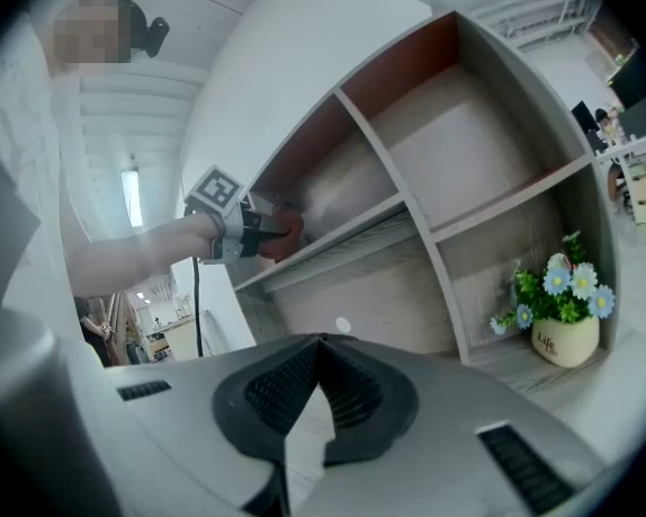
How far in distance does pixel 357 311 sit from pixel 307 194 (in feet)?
1.149

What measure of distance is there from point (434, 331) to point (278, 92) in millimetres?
856

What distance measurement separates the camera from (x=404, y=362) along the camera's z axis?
0.070 m

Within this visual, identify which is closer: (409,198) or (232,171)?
(409,198)

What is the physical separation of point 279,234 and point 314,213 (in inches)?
6.40

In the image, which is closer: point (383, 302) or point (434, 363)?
point (434, 363)

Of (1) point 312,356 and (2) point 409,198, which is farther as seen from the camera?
(2) point 409,198

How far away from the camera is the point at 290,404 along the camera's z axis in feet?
0.252

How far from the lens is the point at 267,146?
0.518 m

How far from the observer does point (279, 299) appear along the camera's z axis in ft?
2.111

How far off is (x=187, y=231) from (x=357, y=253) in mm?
343

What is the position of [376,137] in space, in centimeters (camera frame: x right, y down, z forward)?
(7.6, -16.6, 19.8)

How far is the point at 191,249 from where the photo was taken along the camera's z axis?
0.224m

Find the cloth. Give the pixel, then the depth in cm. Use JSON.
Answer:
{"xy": [286, 229], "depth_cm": 34.0}

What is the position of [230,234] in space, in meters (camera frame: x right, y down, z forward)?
(-0.147, -0.036, 0.245)

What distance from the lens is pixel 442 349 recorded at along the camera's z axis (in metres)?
0.325

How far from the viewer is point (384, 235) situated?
0.348m

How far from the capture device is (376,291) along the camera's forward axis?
1.311 feet
